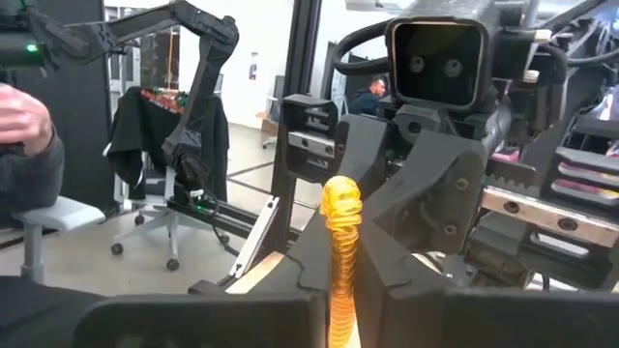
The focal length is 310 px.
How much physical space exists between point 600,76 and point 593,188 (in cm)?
35.9

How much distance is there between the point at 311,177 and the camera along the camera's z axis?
0.701 ft

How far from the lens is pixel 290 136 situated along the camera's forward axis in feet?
0.692

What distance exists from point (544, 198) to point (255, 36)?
212.51 inches

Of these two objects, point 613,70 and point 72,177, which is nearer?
point 613,70

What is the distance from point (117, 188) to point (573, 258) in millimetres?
1990

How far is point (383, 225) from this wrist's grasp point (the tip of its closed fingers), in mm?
24

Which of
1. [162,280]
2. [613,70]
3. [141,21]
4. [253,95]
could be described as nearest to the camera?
[613,70]

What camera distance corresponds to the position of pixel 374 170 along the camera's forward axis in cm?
14.9

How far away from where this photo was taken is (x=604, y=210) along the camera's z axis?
4.98 inches

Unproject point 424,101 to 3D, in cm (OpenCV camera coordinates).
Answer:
(6.2, -3.9, 16.4)

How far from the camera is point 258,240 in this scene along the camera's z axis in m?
0.537

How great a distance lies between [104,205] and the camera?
2032 millimetres

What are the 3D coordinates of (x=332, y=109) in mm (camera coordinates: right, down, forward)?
(16, -42, 197)

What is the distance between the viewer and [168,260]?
1.794 meters

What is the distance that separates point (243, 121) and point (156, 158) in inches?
150.52

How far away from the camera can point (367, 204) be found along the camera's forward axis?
4.87 inches

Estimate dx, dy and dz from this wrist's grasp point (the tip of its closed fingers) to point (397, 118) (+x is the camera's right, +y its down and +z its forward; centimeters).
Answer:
(3.6, -4.8, 5.0)

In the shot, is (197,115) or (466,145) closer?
(466,145)

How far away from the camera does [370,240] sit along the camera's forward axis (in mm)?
84

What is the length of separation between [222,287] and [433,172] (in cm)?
42.0

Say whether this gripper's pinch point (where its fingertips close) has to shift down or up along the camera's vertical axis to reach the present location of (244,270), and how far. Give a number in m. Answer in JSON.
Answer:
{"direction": "down", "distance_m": 0.135}

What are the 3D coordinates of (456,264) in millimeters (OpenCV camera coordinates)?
(285, 166, 590)

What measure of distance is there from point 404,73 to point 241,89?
5.418 m

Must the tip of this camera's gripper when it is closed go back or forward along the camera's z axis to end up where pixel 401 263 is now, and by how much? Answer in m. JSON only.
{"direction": "back", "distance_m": 0.039}

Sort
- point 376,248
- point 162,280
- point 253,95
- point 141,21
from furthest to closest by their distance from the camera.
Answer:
1. point 253,95
2. point 162,280
3. point 141,21
4. point 376,248

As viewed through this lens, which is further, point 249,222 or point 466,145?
point 249,222
